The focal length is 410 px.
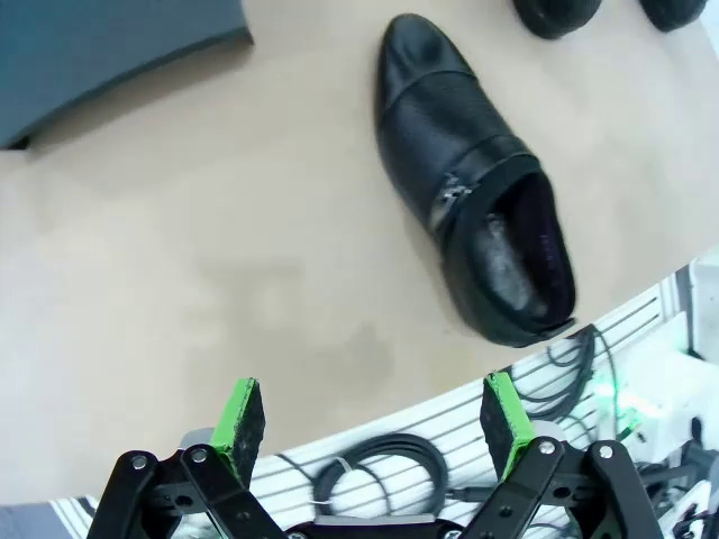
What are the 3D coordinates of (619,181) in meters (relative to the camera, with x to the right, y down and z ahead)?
(0.268, -0.095, 0.350)

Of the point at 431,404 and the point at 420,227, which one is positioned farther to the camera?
the point at 431,404

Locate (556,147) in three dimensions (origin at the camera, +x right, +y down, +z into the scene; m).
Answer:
(0.185, -0.118, 0.336)

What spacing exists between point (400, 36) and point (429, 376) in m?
0.276

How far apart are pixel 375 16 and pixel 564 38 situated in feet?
0.665

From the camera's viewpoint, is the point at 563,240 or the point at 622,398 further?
the point at 622,398

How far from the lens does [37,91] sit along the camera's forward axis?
0.673 ft

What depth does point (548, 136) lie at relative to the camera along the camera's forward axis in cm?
33.4

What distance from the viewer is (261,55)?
29.2cm

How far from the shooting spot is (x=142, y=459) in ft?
0.286

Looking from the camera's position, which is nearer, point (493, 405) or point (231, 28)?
point (493, 405)

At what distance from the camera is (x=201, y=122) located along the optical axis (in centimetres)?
28.8

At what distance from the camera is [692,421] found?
381 mm

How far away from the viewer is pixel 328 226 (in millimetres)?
307

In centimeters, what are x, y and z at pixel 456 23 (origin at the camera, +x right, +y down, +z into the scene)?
(9.0, -23.1, 31.6)

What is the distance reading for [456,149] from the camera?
0.825 feet

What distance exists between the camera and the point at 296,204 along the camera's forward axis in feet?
0.994

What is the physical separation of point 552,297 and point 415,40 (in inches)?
8.47

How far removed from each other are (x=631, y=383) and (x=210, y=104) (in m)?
0.645

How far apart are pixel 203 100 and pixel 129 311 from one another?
0.178 m

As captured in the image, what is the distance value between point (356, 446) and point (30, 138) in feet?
1.589

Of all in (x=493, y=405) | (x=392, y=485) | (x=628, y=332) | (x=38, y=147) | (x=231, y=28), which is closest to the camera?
(x=493, y=405)

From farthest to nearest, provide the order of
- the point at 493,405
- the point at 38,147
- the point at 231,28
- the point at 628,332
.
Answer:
1. the point at 628,332
2. the point at 38,147
3. the point at 231,28
4. the point at 493,405
